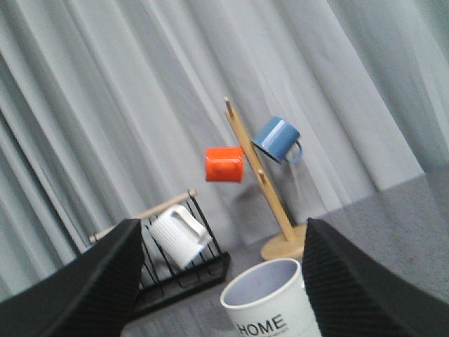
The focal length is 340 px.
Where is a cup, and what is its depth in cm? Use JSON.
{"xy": [278, 136], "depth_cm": 65.3}
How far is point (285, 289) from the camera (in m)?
0.298
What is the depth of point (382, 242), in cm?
51.5
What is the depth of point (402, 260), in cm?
44.2
